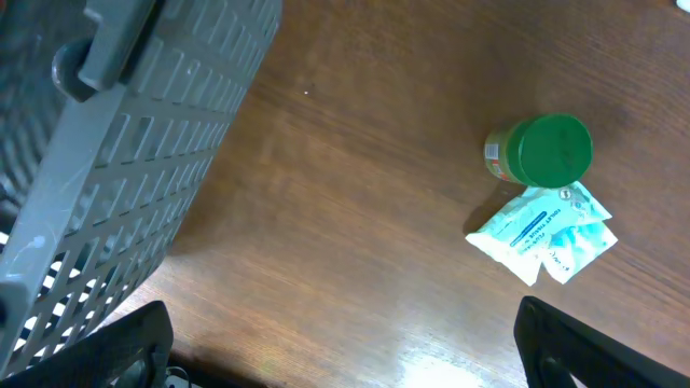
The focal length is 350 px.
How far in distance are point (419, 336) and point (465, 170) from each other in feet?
0.665

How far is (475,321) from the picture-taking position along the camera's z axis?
413mm

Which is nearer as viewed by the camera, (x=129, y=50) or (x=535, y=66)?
(x=129, y=50)

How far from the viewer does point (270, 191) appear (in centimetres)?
39.4

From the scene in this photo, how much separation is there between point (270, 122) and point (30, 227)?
0.842 ft

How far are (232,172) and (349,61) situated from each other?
0.178 metres

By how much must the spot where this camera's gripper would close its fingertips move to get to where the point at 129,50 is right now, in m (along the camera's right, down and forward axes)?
(-0.083, -0.090, 0.039)

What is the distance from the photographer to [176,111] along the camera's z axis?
210 mm

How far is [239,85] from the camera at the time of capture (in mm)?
324

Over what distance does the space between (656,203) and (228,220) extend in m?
0.487

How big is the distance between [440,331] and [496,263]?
0.341ft

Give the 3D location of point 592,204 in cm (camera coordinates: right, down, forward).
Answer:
(25.4, 1.0, 35.9)

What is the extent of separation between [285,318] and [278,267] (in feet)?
0.206

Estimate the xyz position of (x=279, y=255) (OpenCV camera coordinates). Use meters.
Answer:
(-0.077, 0.070, 0.403)

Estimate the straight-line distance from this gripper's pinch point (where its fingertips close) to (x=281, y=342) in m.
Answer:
0.360

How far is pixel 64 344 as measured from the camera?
234 millimetres

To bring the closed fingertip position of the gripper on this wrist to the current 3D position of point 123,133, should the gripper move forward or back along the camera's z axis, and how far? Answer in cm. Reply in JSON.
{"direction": "forward", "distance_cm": 7.0}

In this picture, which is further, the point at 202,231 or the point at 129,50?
the point at 202,231

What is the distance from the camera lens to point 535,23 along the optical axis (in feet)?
1.215

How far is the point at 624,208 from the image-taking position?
394mm

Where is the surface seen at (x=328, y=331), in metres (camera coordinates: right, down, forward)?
(-0.022, 0.162, 0.415)

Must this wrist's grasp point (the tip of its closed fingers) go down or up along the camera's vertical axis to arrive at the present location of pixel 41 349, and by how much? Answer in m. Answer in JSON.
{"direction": "down", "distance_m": 0.058}

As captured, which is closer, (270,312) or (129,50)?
(129,50)

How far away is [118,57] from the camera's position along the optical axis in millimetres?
129

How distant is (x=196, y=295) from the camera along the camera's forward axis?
410 mm
